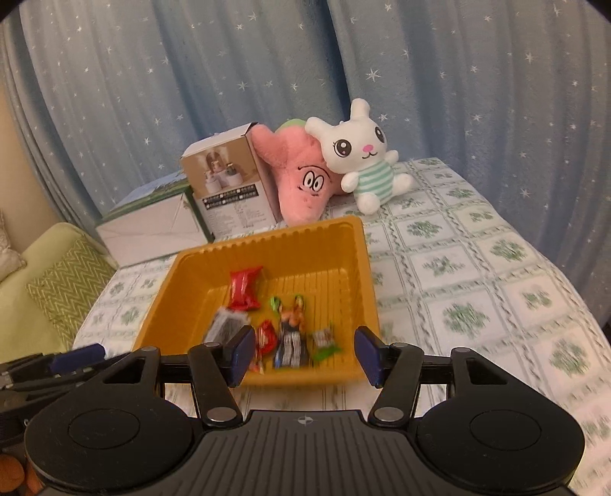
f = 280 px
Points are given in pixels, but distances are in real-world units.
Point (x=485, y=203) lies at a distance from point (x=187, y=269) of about 0.490 m.
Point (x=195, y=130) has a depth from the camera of 0.754 m.
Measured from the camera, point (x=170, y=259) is 0.542 m away.
